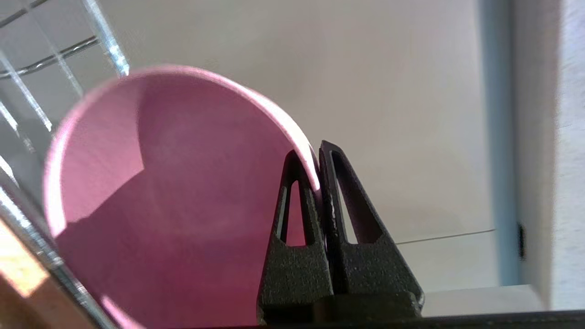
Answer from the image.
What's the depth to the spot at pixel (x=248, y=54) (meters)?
0.256 m

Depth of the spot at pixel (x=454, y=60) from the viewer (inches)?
8.9 in

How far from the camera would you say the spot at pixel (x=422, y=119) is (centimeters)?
25.6 cm

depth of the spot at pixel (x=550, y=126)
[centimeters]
22.1 cm

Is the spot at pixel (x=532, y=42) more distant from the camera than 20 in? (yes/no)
no

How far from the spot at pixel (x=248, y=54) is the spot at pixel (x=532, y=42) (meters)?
0.209 m

